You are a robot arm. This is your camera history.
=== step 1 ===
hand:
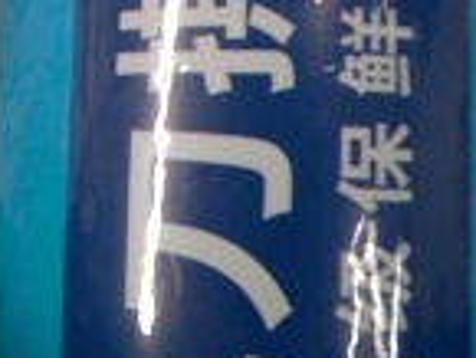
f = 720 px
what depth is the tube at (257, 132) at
Roughly 61 mm.
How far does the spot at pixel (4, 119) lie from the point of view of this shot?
Roughly 69 mm.
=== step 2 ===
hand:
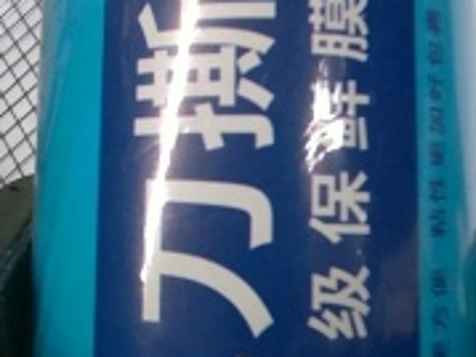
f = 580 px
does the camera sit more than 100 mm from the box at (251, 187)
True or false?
False.
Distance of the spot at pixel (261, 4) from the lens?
Roughly 62 mm.
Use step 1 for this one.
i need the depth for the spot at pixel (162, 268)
Roughly 61 mm.
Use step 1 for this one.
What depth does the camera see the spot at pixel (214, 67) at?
Roughly 61 mm.
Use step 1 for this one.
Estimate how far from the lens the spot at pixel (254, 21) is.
Roughly 61 mm.
